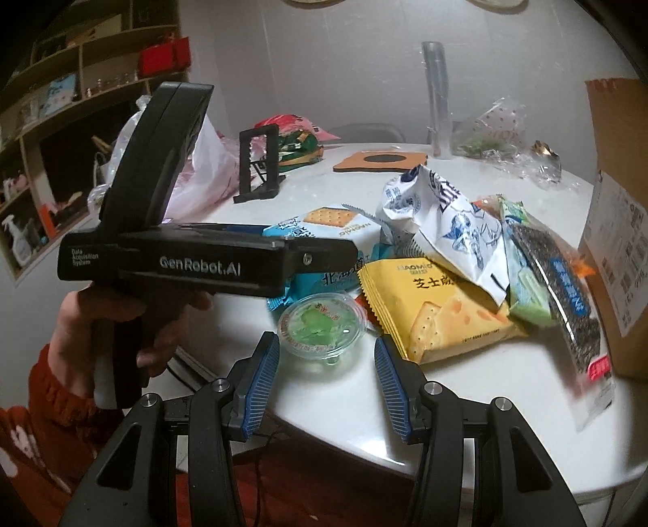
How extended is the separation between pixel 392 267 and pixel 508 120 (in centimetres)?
53.0

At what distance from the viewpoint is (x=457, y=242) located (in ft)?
0.427

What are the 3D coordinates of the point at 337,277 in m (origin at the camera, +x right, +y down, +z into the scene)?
(0.009, 0.001, 0.164)

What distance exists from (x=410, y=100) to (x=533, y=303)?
1.188 meters

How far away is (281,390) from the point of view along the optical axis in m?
0.122

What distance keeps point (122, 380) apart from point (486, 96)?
1352mm

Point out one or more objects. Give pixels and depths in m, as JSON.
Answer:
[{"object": "cracker bag", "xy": [336, 232], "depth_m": 0.165}]

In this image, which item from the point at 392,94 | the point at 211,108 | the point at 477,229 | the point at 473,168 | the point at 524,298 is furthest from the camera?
the point at 211,108

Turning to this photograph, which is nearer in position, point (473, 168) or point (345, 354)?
point (345, 354)

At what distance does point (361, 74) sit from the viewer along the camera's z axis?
90.6 cm

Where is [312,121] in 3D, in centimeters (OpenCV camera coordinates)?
(-6.2, -84.7, 117.1)

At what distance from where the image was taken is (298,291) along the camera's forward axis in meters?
0.161

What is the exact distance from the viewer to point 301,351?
11.0 centimetres

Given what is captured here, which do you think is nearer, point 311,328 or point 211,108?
point 311,328

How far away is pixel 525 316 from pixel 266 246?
0.139 meters

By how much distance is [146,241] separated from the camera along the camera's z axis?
0.252ft

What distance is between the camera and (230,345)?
0.502 feet

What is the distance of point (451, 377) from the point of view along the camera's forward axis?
0.111 m
